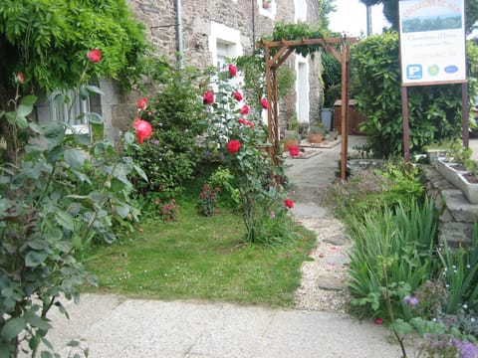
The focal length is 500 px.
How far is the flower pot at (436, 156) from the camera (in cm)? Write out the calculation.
Edge pixels: (426, 153), (445, 153)
Real size ≈ 24.1 cm
Apparent size = 445 - 426 = 19 px
Distance from the camera = focal length · real size / apparent size = 500 · 24.1 / 19 = 634.2 cm
